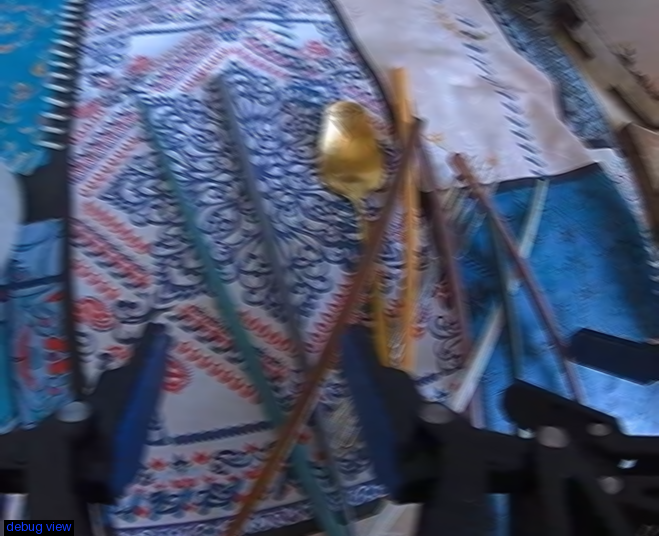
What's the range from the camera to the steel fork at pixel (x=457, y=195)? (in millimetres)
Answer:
212 mm
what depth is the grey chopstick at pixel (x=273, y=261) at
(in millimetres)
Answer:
172 mm
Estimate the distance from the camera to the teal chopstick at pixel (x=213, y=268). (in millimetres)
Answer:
165 mm
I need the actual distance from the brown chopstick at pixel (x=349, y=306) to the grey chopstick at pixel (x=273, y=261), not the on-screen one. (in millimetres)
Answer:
37 mm
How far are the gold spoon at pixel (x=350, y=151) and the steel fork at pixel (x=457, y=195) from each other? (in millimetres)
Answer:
66 mm
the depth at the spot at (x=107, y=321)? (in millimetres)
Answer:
149 mm
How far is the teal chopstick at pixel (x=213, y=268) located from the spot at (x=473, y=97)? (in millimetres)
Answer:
200 mm
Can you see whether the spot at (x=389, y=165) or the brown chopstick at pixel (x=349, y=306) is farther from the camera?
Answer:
the spot at (x=389, y=165)
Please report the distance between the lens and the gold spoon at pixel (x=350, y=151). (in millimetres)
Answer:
189 mm
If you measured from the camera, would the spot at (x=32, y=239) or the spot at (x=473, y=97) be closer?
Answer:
the spot at (x=32, y=239)
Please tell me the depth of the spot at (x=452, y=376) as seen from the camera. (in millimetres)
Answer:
182 mm
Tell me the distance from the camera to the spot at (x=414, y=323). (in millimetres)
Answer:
174 mm
